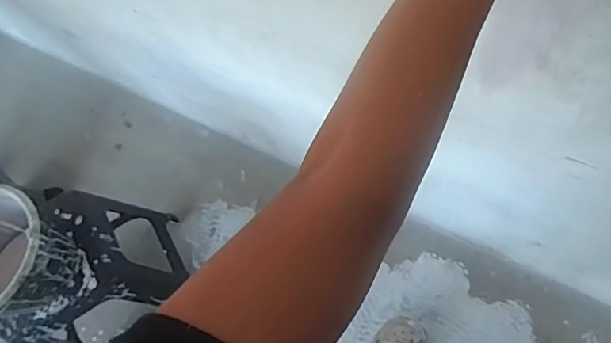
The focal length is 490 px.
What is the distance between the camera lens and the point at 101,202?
1393 millimetres

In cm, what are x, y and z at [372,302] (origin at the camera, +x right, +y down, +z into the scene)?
(20.1, 37.3, 141.2)

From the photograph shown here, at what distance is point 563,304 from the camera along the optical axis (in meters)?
1.25

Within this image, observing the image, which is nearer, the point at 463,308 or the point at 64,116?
the point at 463,308

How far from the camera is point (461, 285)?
54.15 inches

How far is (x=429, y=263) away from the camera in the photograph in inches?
55.69

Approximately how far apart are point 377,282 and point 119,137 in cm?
100.6

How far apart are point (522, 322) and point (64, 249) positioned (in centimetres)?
114.4

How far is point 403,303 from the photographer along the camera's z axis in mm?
1401

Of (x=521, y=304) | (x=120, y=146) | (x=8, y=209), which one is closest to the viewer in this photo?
(x=8, y=209)

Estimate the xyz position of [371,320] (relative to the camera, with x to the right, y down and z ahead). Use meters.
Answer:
(0.197, 0.421, 1.400)

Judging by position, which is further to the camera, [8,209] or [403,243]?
[403,243]

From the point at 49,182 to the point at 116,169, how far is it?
0.654ft

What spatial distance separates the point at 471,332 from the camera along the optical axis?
4.412 ft

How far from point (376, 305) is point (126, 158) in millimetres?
1002

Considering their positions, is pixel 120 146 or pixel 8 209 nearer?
pixel 8 209

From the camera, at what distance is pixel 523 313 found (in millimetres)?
1307

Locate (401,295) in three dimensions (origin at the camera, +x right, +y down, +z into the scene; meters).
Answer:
(0.287, 0.357, 1.409)

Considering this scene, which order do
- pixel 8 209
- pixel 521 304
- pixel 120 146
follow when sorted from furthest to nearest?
pixel 120 146, pixel 521 304, pixel 8 209

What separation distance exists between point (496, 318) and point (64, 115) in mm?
1602

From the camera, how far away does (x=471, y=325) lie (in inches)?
53.04

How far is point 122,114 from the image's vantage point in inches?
69.28

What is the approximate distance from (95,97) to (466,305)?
1.42 meters
